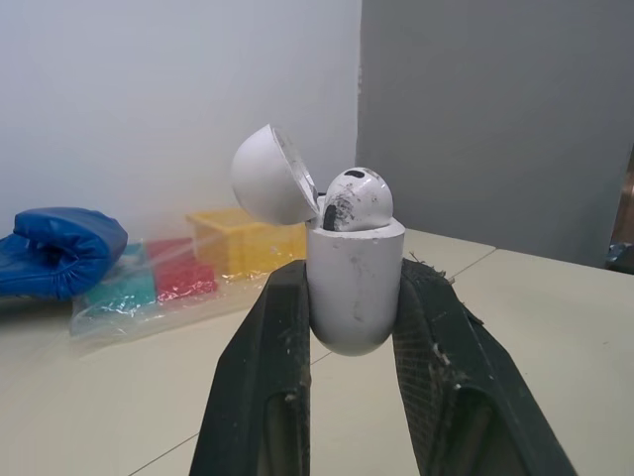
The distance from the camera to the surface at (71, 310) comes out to four hundred thirteen millimetres.
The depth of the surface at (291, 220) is eighty-one millimetres.
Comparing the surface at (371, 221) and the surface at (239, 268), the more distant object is the surface at (239, 268).
